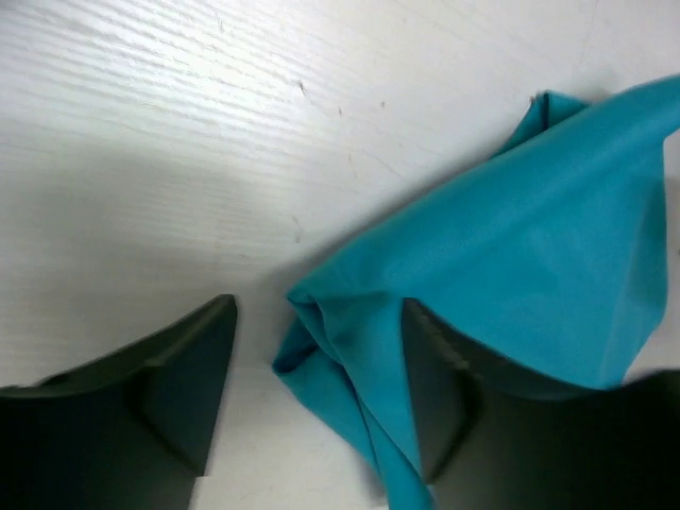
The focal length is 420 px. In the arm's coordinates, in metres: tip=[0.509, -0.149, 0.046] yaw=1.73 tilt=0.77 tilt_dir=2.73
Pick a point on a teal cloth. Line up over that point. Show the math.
Teal cloth: pixel (537, 250)
Where the gripper would land: (309, 300)
Error right in the picture ≈ 0.124 m
Error up in the picture ≈ 0.005 m
Picture right, in the arm's axes = (cos(yaw), sin(yaw)) = (cos(1.73), sin(1.73)) = (-0.159, 0.987)
Picture up, in the arm's axes = (-sin(yaw), cos(yaw)) = (-0.987, -0.159)
Move = error right × picture right + error up × picture up = 0.124 × (-0.159, 0.987) + 0.005 × (-0.987, -0.159) = (-0.025, 0.122) m
New position = tip + move = (0.509, -0.149) + (-0.025, 0.122) = (0.484, -0.027) m
Distance to move = √((-0.025)² + 0.122²) = 0.125 m
Already lined up (within 0.02 m)? 0.125 ≥ 0.02, so no
